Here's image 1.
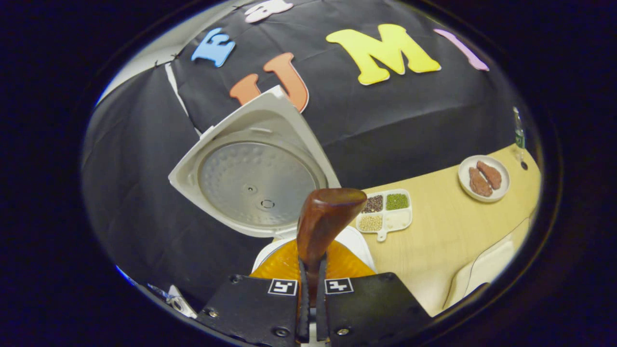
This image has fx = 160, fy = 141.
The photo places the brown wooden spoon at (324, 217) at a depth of 7.3 centimeters.
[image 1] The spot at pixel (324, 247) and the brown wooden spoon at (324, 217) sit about 3.3 centimeters from each other.
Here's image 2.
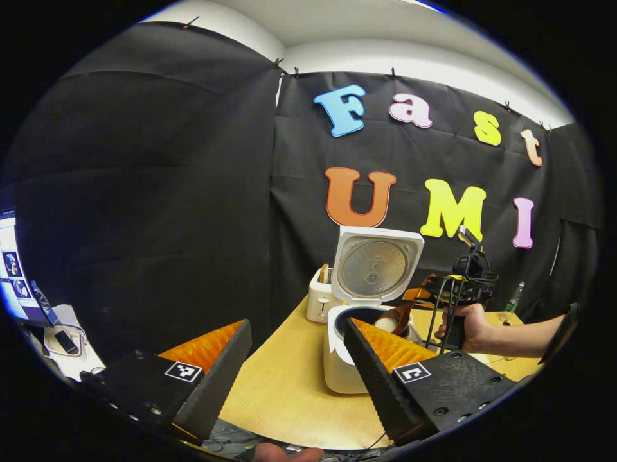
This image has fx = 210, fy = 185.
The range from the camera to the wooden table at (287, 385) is 32.3 centimeters.
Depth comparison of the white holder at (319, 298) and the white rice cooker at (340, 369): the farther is the white holder.
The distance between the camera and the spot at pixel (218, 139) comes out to 60.0 centimeters.
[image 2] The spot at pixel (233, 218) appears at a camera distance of 73.0 centimeters.
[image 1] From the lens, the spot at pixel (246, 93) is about 50.4 centimeters away.
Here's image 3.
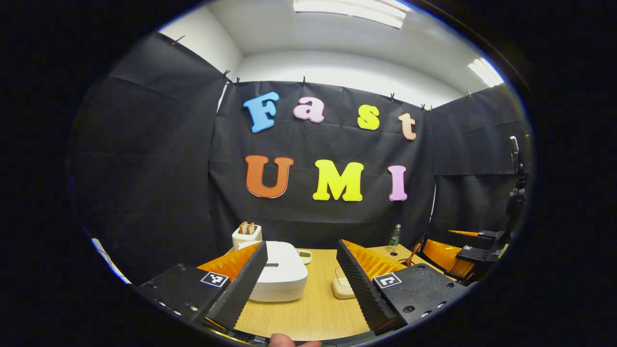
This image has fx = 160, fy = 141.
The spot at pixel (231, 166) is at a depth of 90.6 centimeters.
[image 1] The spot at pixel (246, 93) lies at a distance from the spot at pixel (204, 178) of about 52.7 centimeters.
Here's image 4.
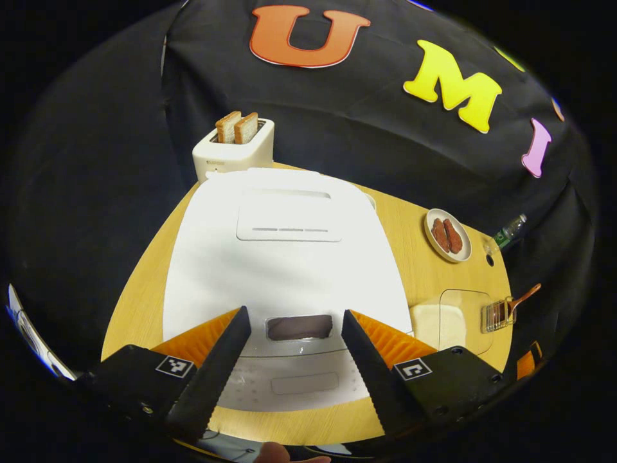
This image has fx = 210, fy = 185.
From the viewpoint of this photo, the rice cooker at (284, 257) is 17.8 centimeters away.
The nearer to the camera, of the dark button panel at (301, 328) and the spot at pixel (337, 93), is the dark button panel at (301, 328).
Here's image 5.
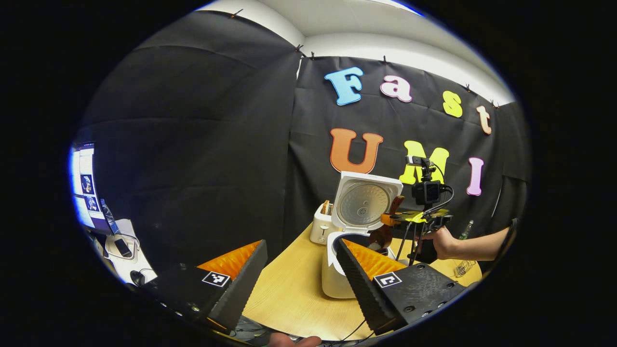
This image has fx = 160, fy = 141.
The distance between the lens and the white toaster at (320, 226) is 60.1 centimeters.
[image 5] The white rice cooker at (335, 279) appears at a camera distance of 27.2 centimeters.
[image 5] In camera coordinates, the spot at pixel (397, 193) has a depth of 45.3 centimeters.
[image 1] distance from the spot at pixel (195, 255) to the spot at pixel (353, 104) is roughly 109.0 centimeters
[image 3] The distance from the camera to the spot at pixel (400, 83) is 105.3 centimeters.
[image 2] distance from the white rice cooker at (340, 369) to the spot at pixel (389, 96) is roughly 120.0 centimeters
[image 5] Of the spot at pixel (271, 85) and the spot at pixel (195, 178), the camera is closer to the spot at pixel (195, 178).
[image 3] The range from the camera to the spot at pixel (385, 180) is 99.0 centimeters.
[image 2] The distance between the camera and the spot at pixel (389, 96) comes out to 75.6 centimeters.
